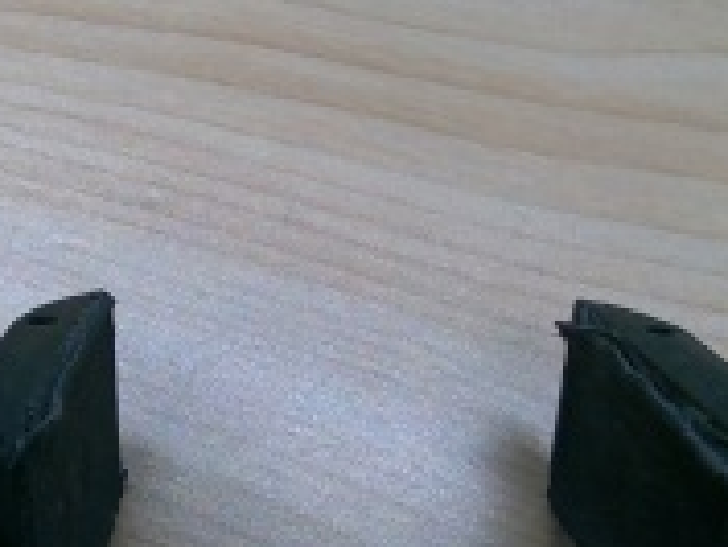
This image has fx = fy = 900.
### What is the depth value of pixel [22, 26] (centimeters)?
14.2 cm

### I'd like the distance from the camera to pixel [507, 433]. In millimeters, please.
111 mm

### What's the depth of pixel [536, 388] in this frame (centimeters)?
11.5 cm

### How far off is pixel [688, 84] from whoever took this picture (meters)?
0.148 m

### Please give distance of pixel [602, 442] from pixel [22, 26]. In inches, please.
4.4 in

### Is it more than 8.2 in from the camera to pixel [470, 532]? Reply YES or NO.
NO

